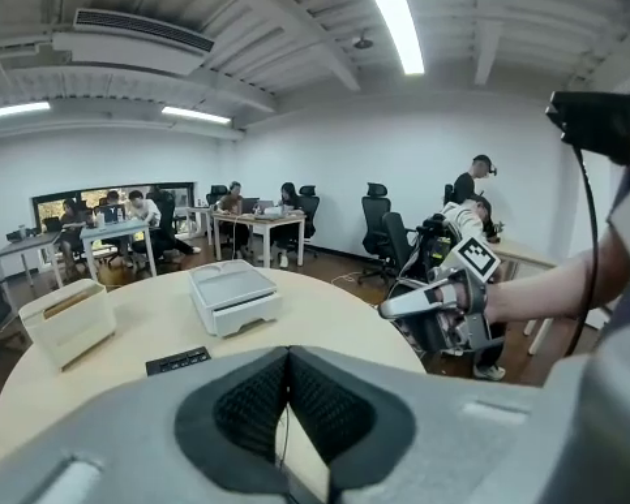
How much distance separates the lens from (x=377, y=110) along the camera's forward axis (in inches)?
96.21

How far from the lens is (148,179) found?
2.959 m

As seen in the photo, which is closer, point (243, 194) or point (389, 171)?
point (389, 171)

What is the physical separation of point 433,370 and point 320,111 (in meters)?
3.622

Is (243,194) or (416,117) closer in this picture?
(416,117)

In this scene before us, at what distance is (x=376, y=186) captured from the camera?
2362 millimetres

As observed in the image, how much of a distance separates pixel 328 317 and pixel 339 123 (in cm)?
314.8

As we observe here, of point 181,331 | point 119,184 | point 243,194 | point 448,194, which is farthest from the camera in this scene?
point 243,194

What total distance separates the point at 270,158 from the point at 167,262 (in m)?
2.665

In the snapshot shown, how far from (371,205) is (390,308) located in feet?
7.409

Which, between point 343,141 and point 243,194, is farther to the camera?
point 243,194

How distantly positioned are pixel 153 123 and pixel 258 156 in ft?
6.981

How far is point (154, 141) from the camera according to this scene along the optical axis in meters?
2.823

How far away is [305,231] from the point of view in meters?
3.028

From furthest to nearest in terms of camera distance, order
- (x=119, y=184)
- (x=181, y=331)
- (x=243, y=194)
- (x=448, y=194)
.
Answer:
(x=243, y=194), (x=119, y=184), (x=448, y=194), (x=181, y=331)

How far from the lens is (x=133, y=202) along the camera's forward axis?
7.009ft

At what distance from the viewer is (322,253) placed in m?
3.450

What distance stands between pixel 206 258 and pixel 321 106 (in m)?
3.130

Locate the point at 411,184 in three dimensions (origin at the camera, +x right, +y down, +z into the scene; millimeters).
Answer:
(1306, -903, 2486)

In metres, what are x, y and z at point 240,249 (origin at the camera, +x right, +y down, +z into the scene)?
(-1.173, -0.044, 2.966)

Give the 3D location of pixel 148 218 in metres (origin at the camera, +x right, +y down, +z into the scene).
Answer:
(-2.308, -0.490, 2.157)

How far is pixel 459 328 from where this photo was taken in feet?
0.720

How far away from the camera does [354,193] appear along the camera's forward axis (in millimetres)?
2924
